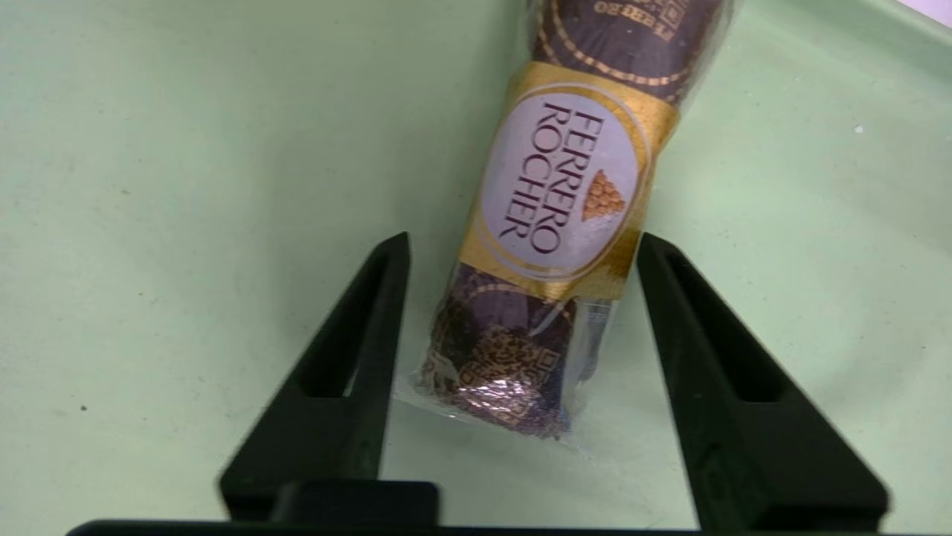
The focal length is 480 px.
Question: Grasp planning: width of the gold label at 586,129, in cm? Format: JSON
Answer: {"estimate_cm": 3.4}

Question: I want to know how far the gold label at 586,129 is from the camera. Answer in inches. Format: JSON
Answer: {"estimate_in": 3.6}

